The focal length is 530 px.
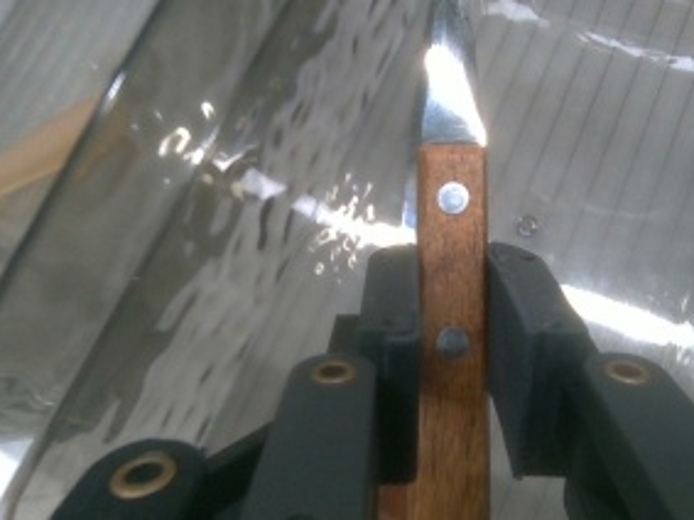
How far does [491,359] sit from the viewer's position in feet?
0.28

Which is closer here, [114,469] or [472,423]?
[114,469]

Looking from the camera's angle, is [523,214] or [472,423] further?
[523,214]

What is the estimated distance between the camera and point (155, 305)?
0.448 ft

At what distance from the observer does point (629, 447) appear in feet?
0.18

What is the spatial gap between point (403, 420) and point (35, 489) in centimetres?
9.4

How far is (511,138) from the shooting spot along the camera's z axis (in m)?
0.19

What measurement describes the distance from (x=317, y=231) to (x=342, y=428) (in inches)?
5.70

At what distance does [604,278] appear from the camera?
0.568 ft

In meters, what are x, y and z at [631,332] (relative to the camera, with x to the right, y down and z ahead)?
(0.094, 0.024, 0.167)

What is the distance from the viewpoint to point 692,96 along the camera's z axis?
18.0 centimetres

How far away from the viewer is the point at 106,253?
0.530 feet

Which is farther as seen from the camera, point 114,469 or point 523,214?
point 523,214

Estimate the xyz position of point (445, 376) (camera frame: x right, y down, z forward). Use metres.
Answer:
(0.016, 0.019, 0.087)

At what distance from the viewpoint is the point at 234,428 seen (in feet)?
0.63

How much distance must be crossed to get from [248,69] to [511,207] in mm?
102

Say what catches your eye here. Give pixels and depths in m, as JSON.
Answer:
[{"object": "wood-handled knife", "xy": [452, 207], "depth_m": 0.085}]

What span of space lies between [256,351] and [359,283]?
0.145 feet
